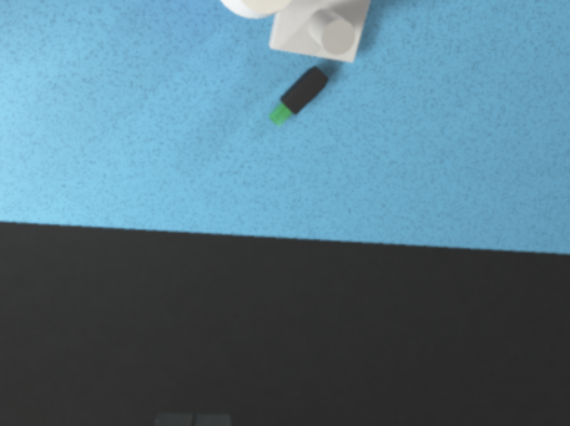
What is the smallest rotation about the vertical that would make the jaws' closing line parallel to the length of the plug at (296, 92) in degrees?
47 degrees.

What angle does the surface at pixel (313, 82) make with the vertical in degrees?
88 degrees.

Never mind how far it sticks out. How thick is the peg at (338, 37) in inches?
0.9 inches.

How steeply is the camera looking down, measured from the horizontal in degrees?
60 degrees.

